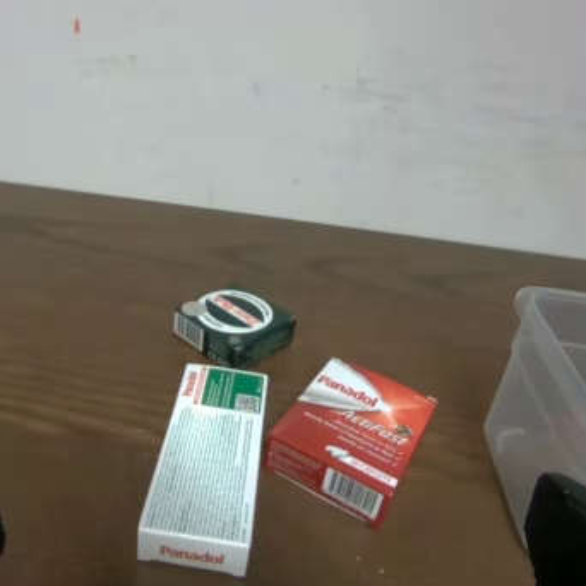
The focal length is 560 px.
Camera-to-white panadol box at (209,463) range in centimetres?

About 28 cm

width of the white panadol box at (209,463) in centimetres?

About 5 cm

